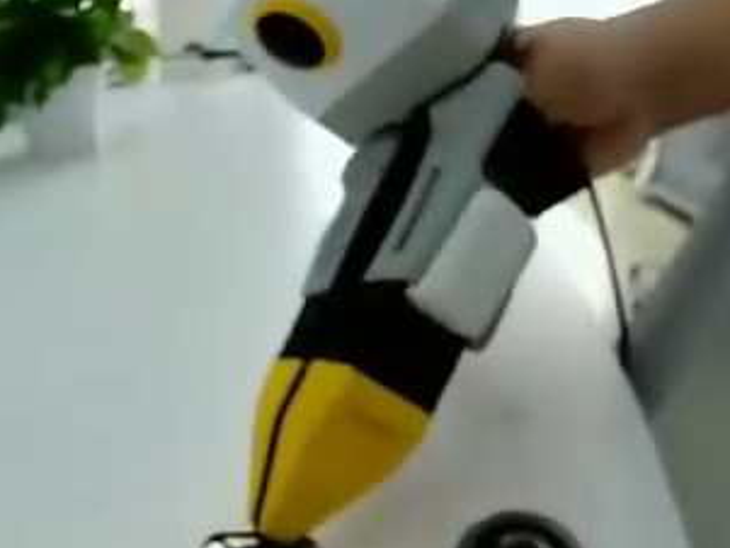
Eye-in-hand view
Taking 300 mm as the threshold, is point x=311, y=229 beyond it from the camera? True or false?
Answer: True.
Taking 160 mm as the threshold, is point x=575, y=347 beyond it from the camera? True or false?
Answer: True.
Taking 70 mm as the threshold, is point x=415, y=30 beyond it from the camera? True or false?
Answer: True.
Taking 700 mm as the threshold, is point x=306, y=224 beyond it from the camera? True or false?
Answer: False.
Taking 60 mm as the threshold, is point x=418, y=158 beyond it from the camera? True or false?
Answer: True.
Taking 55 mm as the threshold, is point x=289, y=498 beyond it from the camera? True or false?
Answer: True.
